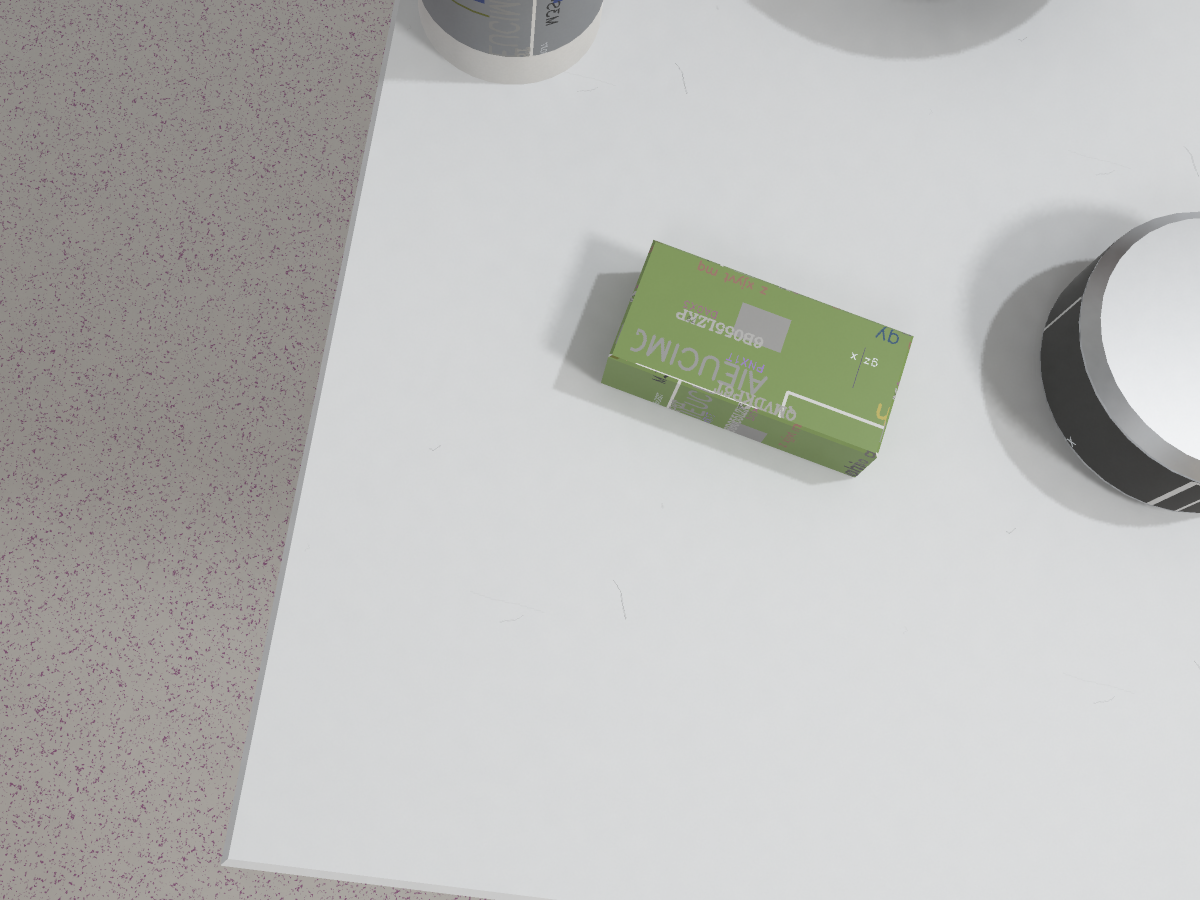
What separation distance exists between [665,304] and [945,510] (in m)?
0.10

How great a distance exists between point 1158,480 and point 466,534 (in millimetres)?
196

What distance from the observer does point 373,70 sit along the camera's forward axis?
1426 millimetres

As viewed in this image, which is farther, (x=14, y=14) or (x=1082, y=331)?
(x=14, y=14)

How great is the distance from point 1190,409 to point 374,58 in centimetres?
124.6

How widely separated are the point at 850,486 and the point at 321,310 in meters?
1.05

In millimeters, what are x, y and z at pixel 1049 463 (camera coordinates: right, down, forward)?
(135, 4, 373)

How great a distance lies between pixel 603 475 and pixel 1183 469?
160 mm

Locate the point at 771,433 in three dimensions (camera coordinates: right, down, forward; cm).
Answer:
(4.9, -0.5, 35.6)

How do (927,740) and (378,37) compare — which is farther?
(378,37)

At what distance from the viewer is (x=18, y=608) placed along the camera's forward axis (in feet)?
4.00

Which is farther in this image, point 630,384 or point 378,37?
point 378,37

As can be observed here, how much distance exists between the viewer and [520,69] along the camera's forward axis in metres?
0.39

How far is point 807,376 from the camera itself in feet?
1.15

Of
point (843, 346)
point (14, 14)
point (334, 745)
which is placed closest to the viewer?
point (334, 745)

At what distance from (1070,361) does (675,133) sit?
5.47 inches

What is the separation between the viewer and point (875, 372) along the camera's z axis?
13.84 inches

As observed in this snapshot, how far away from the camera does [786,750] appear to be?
342 millimetres

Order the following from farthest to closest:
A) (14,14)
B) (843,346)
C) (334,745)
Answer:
1. (14,14)
2. (843,346)
3. (334,745)

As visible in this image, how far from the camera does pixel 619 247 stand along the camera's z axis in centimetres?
38.0

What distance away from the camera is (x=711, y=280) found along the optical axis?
35.5cm

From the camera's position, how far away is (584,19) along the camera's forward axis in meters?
0.38

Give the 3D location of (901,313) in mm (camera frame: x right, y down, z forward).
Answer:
(93, -42, 383)
